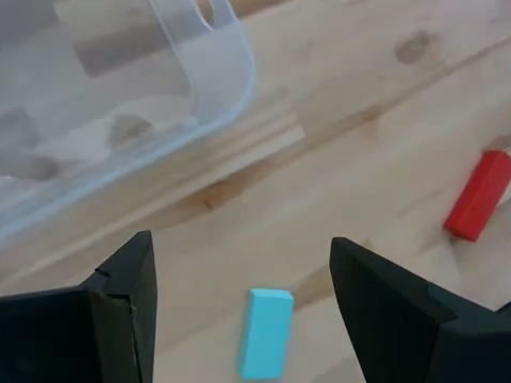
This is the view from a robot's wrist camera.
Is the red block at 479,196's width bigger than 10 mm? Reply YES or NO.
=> YES.
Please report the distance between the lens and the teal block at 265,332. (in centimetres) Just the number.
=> 24.1
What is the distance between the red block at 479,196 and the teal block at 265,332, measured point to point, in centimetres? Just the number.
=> 20.1
